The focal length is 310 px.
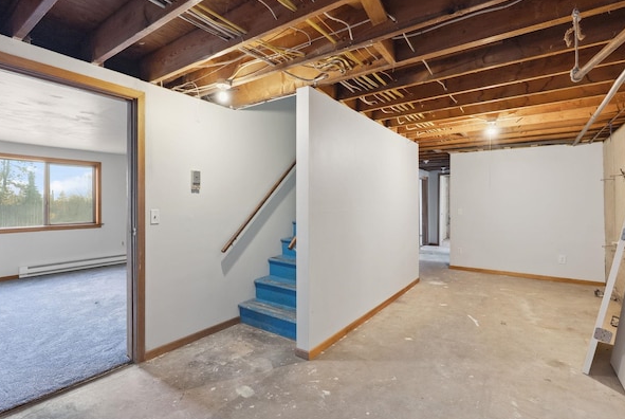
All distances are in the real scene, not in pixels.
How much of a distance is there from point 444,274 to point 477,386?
3550 millimetres

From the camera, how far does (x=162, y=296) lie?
2565 millimetres

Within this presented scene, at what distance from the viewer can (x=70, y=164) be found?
5.71 meters

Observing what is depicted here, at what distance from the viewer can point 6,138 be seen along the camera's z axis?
4.78m

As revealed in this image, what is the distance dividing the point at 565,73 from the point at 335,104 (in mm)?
1844

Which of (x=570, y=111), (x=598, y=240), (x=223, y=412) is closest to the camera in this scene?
(x=223, y=412)

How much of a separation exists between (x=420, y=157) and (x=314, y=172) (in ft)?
16.9

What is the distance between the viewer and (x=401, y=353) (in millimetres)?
2648

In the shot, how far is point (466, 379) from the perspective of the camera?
7.49ft

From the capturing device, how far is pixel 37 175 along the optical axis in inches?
213

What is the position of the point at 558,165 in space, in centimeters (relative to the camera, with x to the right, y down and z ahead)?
(398, -71, 515)

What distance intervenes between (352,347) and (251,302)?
1185 millimetres

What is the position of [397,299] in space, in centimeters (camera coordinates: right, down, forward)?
(109, 116, 409)

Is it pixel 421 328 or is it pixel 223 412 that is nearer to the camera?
pixel 223 412

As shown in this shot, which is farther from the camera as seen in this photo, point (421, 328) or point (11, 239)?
point (11, 239)

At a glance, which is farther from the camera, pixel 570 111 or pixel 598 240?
pixel 598 240

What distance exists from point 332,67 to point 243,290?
2342 mm

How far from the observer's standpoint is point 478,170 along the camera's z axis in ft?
19.0

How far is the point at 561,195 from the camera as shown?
16.9 ft

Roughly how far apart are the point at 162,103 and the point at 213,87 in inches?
17.1

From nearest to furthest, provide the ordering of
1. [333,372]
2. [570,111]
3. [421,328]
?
[333,372]
[421,328]
[570,111]

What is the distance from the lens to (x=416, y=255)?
191 inches

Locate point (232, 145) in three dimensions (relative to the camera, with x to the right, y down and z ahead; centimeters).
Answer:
(-82, -65, 316)
